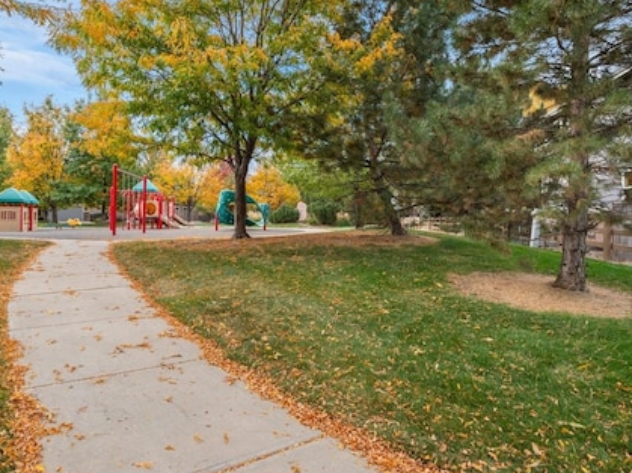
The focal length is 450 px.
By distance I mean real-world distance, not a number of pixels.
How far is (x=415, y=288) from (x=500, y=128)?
2.18 meters

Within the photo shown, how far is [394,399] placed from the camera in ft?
10.5

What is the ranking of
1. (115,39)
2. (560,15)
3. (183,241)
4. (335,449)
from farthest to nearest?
(183,241) > (115,39) > (560,15) > (335,449)

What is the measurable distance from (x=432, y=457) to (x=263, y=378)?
1438 mm

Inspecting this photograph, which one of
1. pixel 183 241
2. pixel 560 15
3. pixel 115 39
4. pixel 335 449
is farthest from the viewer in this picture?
pixel 183 241

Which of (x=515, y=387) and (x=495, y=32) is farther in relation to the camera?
(x=495, y=32)

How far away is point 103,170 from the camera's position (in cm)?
2313

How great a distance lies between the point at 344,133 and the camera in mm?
8456

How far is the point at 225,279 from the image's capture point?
635 cm

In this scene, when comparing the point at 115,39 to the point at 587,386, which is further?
the point at 115,39

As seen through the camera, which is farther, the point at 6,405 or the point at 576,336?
the point at 576,336

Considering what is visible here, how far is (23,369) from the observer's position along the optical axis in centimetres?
348

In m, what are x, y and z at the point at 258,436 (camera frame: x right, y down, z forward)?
(-0.34, 1.18, 2.76)

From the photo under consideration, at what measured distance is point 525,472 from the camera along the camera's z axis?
8.11 feet

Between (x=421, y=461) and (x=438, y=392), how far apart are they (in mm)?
775

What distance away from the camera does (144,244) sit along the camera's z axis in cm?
995

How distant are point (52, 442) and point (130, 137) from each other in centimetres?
742

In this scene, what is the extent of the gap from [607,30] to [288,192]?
24.5 meters

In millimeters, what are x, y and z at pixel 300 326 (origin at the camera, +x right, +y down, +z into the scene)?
(-155, 881, 4557)

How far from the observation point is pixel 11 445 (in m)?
2.52

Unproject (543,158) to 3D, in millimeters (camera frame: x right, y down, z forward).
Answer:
(2304, -796, 4620)

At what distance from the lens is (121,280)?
6.52 m

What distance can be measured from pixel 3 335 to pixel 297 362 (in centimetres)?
277
